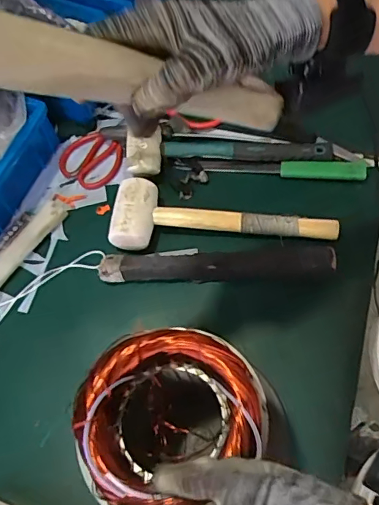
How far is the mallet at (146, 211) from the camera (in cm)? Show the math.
Endpoints: (117, 189), (339, 238)
Real size ≈ 28.9 cm
Apparent size = √((339 - 117)² + (238 - 189)²) = 227 px
Focal length ≈ 470 px
Distance = focal length · real size / apparent size = 470 · 28.9 / 227 = 59.8 cm
